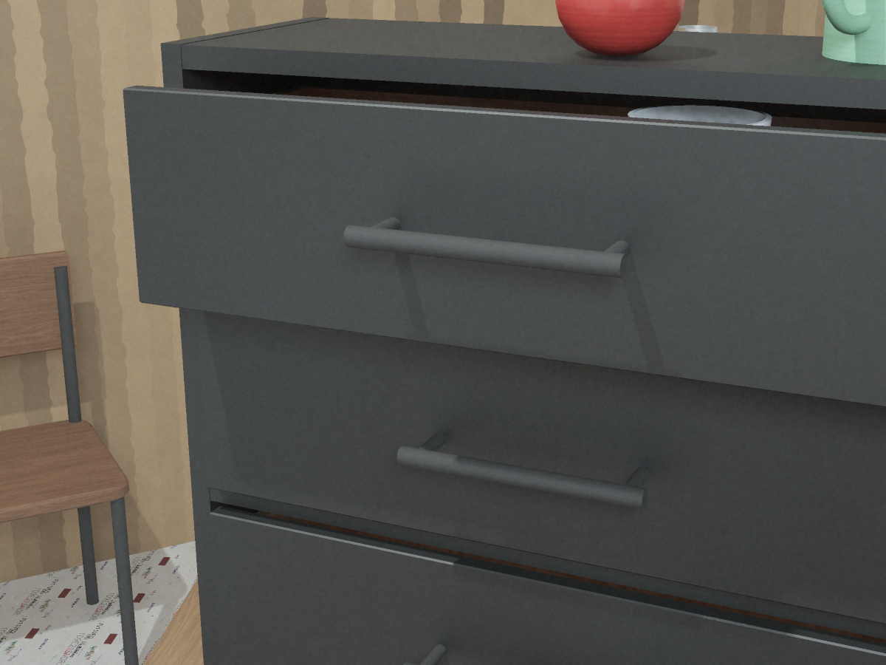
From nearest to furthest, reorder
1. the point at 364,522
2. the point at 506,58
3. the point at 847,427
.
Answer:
the point at 847,427, the point at 506,58, the point at 364,522

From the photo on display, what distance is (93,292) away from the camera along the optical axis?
317.6 centimetres

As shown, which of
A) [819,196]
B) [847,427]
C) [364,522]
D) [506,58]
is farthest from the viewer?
[364,522]

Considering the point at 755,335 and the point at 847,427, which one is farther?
the point at 847,427

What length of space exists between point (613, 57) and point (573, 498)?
24.3 cm

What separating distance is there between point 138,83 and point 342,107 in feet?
8.30

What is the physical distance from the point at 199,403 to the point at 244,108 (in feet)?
0.76

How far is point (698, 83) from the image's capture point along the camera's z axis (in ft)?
2.20

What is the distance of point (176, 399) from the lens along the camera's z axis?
334.5 cm

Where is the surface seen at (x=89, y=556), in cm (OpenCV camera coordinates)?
(-82.0, 52.0, 313.3)

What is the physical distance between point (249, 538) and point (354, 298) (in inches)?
8.83

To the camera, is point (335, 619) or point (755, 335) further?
point (335, 619)

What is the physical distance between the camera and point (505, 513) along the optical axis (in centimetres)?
77.7

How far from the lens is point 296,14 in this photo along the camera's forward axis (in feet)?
10.53

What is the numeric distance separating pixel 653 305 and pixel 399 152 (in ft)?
0.49

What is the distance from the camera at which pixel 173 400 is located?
334.3 cm

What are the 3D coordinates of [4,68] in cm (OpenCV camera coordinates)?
(-95.7, -57.6, 294.7)

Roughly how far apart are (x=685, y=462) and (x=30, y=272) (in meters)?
2.41

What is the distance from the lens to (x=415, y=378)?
2.544 feet

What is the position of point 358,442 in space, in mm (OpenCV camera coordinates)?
(-50, 66, 805)

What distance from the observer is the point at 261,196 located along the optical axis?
717mm

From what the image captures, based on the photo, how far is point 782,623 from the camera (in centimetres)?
73.5
